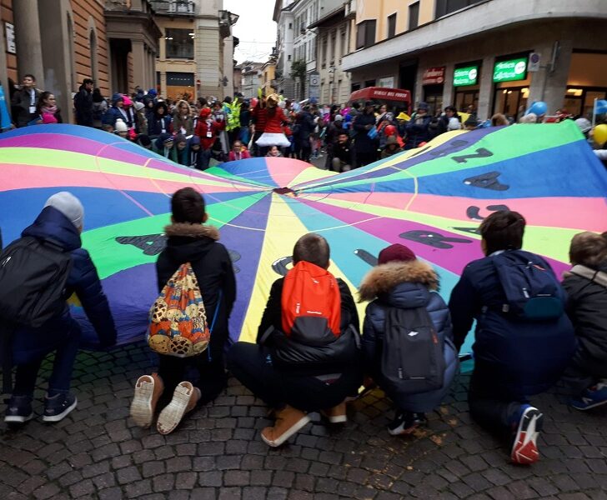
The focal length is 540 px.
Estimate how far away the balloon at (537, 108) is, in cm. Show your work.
Edges: (526, 110), (547, 110)
True size ~ 33.4 cm
Size in pixels = 547 - 526 = 21 px
Distance from the camera = focal length * true size / size in pixels = 540 * 33.4 / 21 = 858.9 cm
